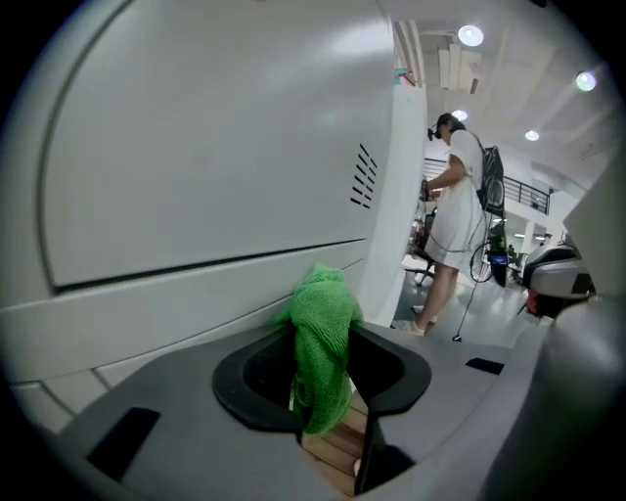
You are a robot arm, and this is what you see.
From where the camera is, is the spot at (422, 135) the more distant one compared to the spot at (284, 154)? yes
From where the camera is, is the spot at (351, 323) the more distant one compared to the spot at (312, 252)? no
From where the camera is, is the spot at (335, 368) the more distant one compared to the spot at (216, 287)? yes
